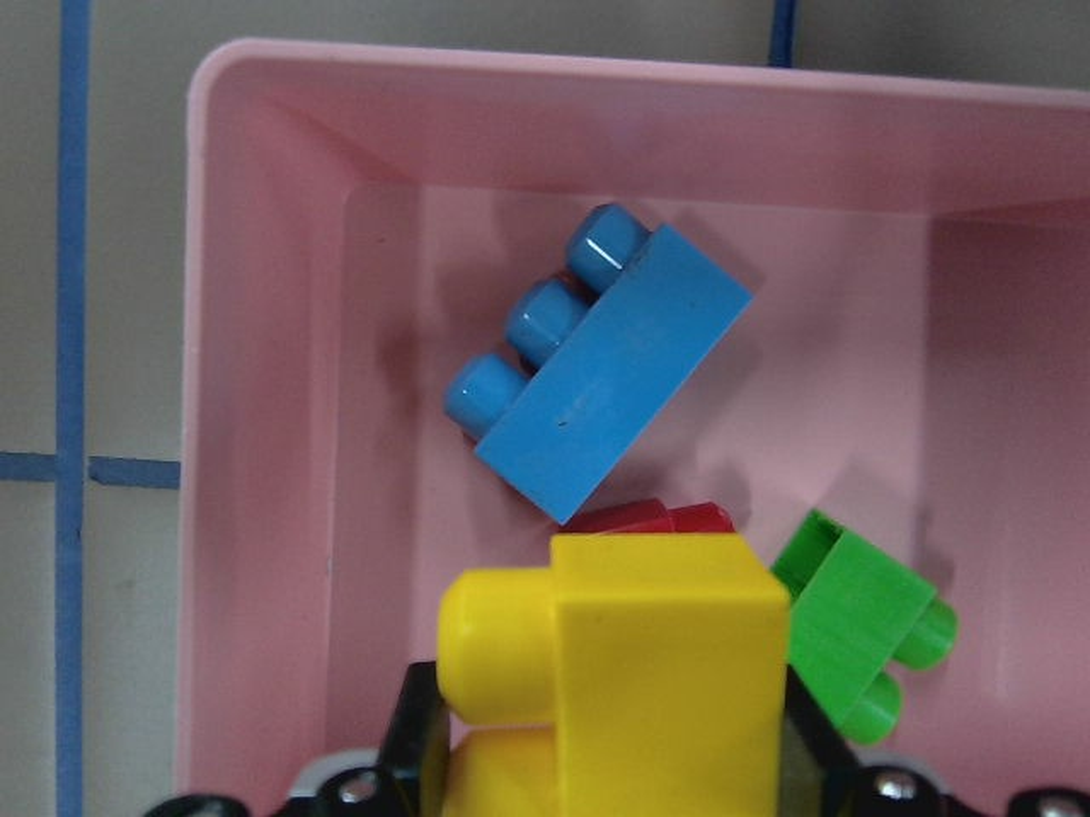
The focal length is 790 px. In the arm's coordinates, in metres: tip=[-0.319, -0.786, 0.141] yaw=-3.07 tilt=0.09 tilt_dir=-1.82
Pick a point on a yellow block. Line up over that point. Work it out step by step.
Yellow block: pixel (648, 664)
Where the gripper would land: (610, 694)
Gap right in the image ~ 0.003 m
Gap up in the image ~ 0.019 m
Image right, in the arm's axes = (cos(yaw), sin(yaw)) = (cos(-3.07), sin(-3.07)) = (-0.997, -0.072)
Image up, in the arm's axes = (-sin(yaw), cos(yaw)) = (0.072, -0.997)
Move = gap right * image right + gap up * image up = 0.003 * (-0.997, -0.072) + 0.019 * (0.072, -0.997) = (-0.002, -0.019) m
Goal = tip + move = (-0.319, -0.786) + (-0.002, -0.019) = (-0.321, -0.805) m
Length of the move = sqrt((-0.002)**2 + (-0.019)**2) = 0.019 m
Lined up already (within 0.02 m)? 0.019 < 0.02, so yes
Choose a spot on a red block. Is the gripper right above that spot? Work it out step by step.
Red block: pixel (658, 518)
Where the gripper would land: (610, 694)
Gap right in the image ~ 0.025 m
Gap up in the image ~ 0.018 m
Image right, in the arm's axes = (cos(yaw), sin(yaw)) = (cos(-3.07), sin(-3.07)) = (-0.997, -0.072)
Image up, in the arm's axes = (-sin(yaw), cos(yaw)) = (0.072, -0.997)
Move = gap right * image right + gap up * image up = 0.025 * (-0.997, -0.072) + 0.018 * (0.072, -0.997) = (-0.024, -0.020) m
Goal = tip + move = (-0.319, -0.786) + (-0.024, -0.020) = (-0.343, -0.806) m
Length of the move = sqrt((-0.024)**2 + (-0.020)**2) = 0.031 m
Lined up (within 0.02 m)? 0.031 >= 0.02, so no
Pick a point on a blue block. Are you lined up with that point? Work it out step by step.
Blue block: pixel (615, 385)
Where the gripper would land: (610, 694)
Gap right in the image ~ 0.011 m
Gap up in the image ~ 0.062 m
Image right, in the arm's axes = (cos(yaw), sin(yaw)) = (cos(-3.07), sin(-3.07)) = (-0.997, -0.072)
Image up, in the arm's axes = (-sin(yaw), cos(yaw)) = (0.072, -0.997)
Move = gap right * image right + gap up * image up = 0.011 * (-0.997, -0.072) + 0.062 * (0.072, -0.997) = (-0.007, -0.063) m
Goal = tip + move = (-0.319, -0.786) + (-0.007, -0.063) = (-0.326, -0.849) m
Length of the move = sqrt((-0.007)**2 + (-0.063)**2) = 0.063 m
Lined up (within 0.02 m)? 0.063 >= 0.02, so no
